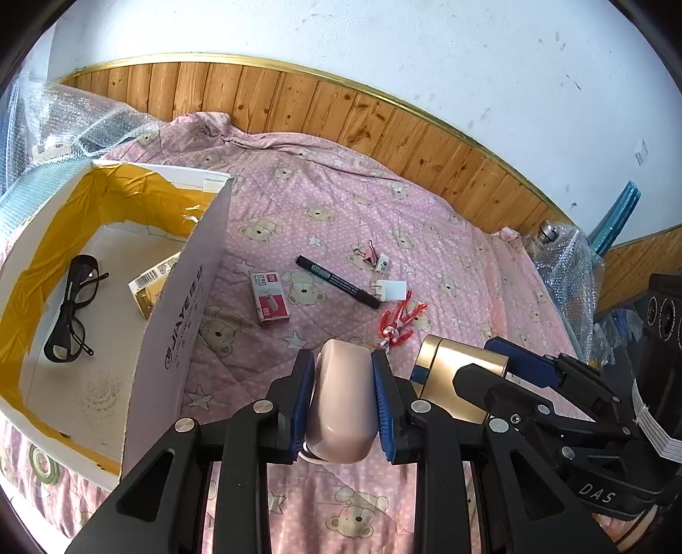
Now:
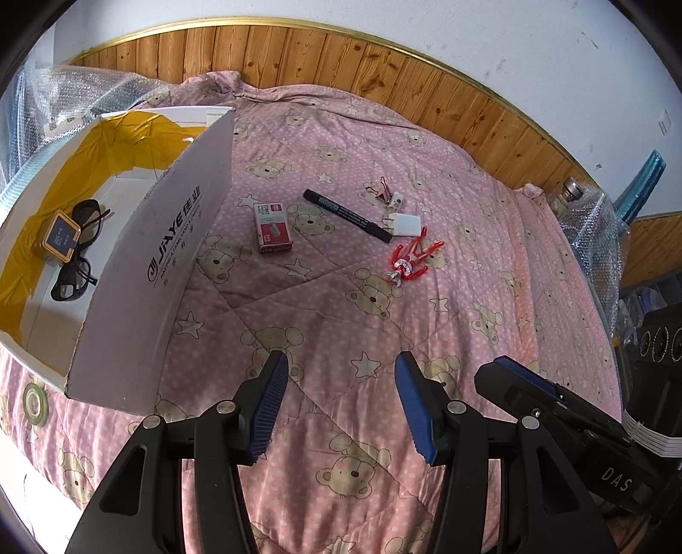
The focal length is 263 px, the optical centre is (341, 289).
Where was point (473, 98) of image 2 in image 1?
[456, 148]
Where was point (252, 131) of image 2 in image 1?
[242, 185]
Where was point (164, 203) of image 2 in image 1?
[175, 293]
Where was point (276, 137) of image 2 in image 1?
[266, 193]
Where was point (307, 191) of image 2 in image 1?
[300, 257]
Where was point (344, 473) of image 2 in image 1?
[349, 519]
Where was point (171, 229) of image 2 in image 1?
[181, 314]
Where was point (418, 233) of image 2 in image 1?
[403, 297]
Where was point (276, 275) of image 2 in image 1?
[277, 348]
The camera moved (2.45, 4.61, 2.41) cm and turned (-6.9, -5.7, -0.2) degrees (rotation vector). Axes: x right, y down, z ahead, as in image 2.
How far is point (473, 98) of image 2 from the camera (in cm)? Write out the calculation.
Same point in image 1: (456, 148)
Lens distortion: too large to triangulate
Depth ≈ 45.0 cm
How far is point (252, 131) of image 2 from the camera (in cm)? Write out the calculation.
Same point in image 1: (242, 185)
Lens distortion: too large to triangulate
Depth ≈ 39.9 cm
